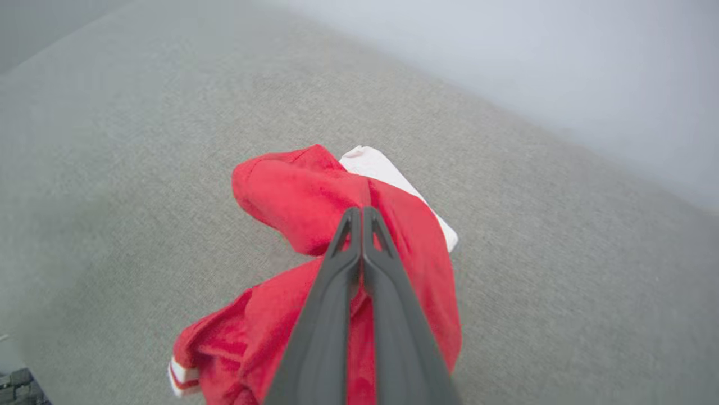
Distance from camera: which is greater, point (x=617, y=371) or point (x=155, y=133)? The more distant is point (x=155, y=133).
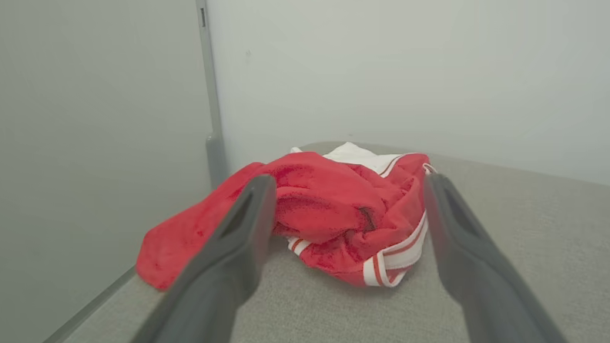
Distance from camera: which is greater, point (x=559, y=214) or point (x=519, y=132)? The more distant is point (x=519, y=132).
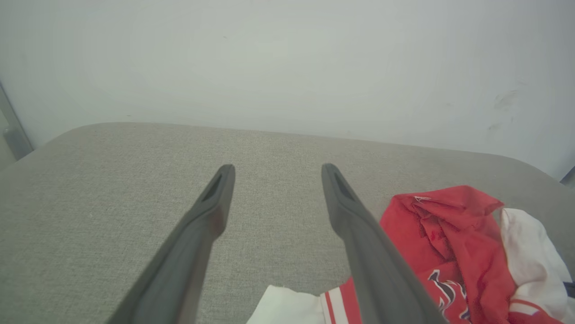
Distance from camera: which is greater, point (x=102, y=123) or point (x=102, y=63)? The more distant is point (x=102, y=63).
